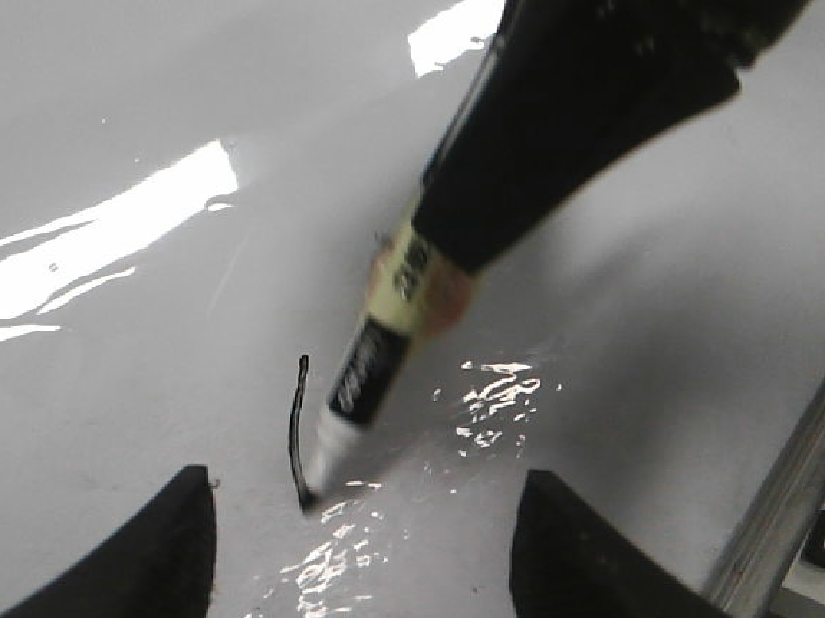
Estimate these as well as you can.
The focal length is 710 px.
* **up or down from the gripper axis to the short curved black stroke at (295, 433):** Down.
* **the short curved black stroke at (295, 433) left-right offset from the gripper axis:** Left: 2 centimetres.
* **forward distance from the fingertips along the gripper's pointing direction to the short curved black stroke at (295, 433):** 8 centimetres.
